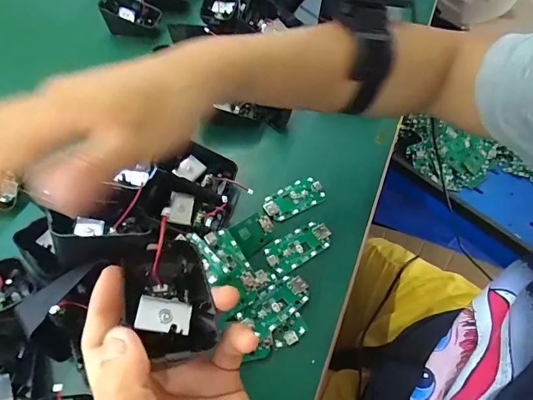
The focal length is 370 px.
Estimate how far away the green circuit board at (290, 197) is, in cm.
36.8
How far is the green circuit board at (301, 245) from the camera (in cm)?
34.3
